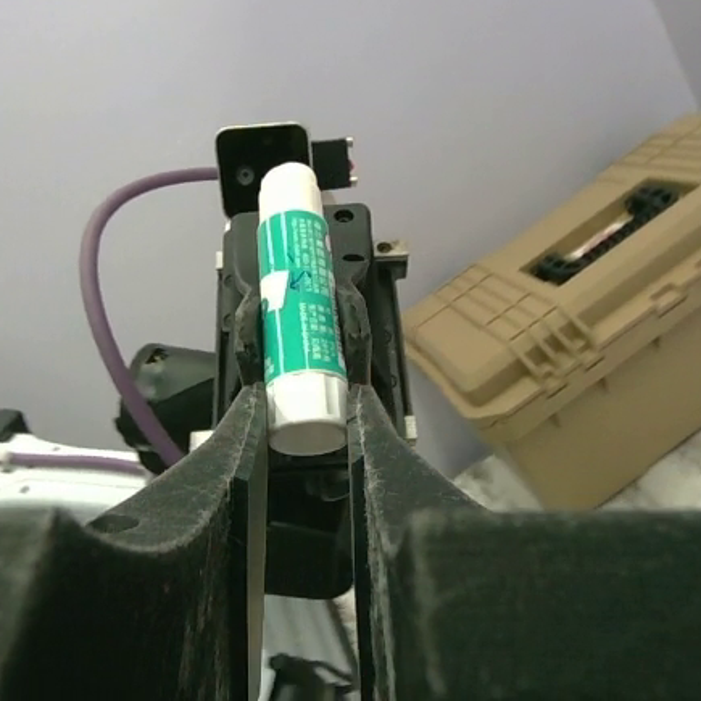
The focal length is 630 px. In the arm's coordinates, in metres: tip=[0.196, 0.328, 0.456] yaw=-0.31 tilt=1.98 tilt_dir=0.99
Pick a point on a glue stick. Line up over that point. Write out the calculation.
Glue stick: pixel (303, 363)
Where the gripper would land: (318, 401)
Offset right in the image ≈ 0.004 m
Offset up in the image ≈ -0.003 m
Image right, in the arm's axes = (cos(yaw), sin(yaw)) = (cos(-0.31), sin(-0.31)) = (0.952, -0.305)
Image up, in the arm's axes = (-sin(yaw), cos(yaw)) = (0.305, 0.952)
Move = offset right × image right + offset up × image up = 0.004 × (0.952, -0.305) + (-0.003) × (0.305, 0.952) = (0.003, -0.004) m
New position = tip + move = (0.196, 0.328) + (0.003, -0.004) = (0.199, 0.324) m
Distance to move = √(0.003² + (-0.004)²) = 0.005 m
Lined up to begin with (within 0.02 m)? 0.005 < 0.02, so yes
